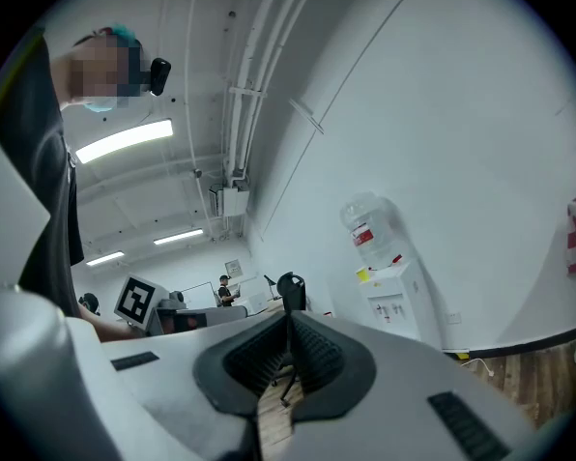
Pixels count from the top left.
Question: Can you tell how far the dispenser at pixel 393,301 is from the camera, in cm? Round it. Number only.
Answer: 64

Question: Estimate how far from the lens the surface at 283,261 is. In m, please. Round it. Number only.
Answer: 2.57

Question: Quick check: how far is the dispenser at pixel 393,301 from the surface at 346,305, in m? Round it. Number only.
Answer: 0.83

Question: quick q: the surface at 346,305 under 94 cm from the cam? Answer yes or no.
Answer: no

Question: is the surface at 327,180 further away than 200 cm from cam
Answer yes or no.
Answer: no

